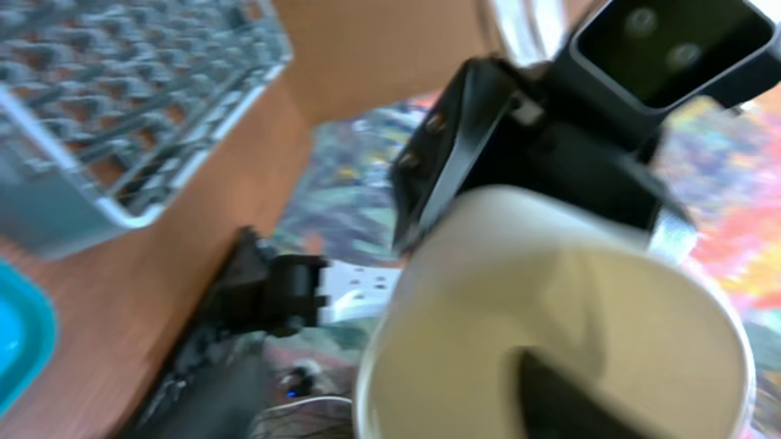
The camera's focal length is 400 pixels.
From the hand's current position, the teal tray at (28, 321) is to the left.
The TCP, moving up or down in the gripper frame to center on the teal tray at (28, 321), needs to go 14.1cm down.
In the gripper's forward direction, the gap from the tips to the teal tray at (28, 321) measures 17.8cm.
